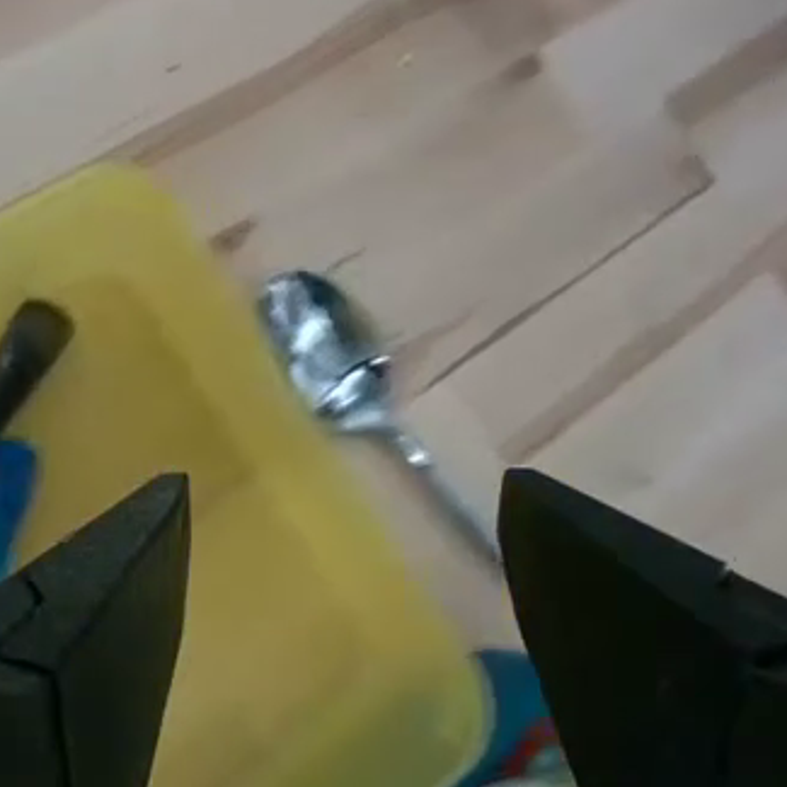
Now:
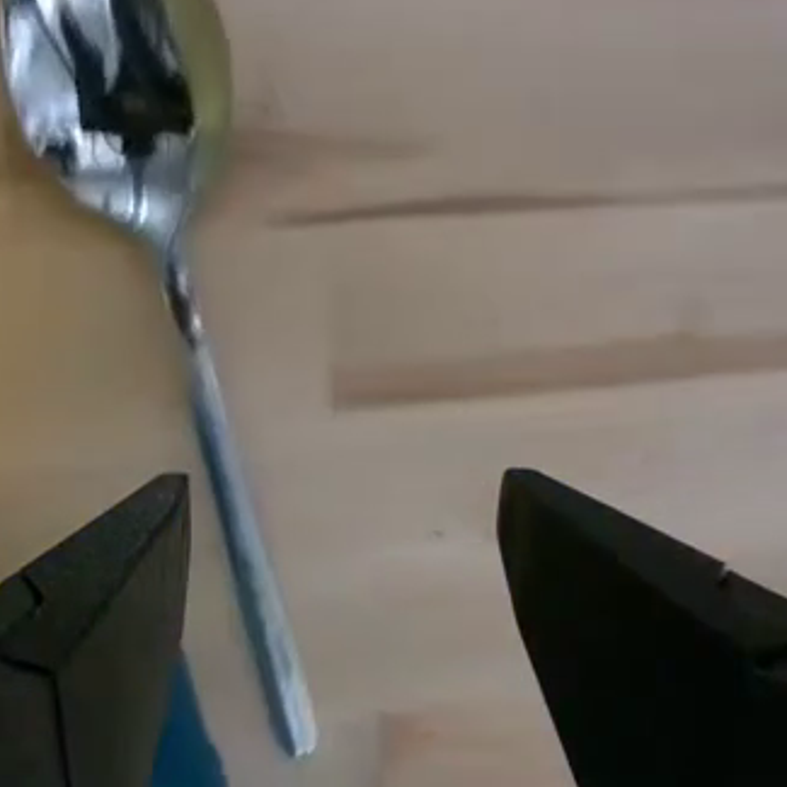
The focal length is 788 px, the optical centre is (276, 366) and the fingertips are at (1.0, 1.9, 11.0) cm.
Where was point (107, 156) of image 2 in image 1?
[351, 395]
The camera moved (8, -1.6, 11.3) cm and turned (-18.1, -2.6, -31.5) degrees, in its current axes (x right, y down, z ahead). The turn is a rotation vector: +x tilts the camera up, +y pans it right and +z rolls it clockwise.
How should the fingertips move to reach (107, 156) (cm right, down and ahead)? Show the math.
Match in image 1: (351, 395)
Lens distortion: small
Without the rotation = (351, 395) rotated by (18.1, 2.6, 31.5) degrees = (430, 200)
Shift in x = 430 - 107 = 323 px
Pixels from centre = 430 - 276 = 154 px
Depth = (focal length * move right - pixels from centre * move ahead) / shift = (788 * 8 - 154 * 11.3) / 323 = (6304 - 1740.2) / 323 = 4563.8 / 323 = 14.1 cm
Right of the camera = (x - centre x) * depth / focal length = (107 - 276) * 14.1 / 788 = -3.0 cm
Down from the camera = (y - centre y) * depth / focal length = (156 - 366) * 14.1 / 788 = -3.8 cm
Offset = (right, down, depth) - fingertips = (-3.0, -3.8, 14.1) - (1.0, 1.9, 11.0) = (-4.0, -5.7, 3.1) cm
Would closing now pinch that exact spot? no
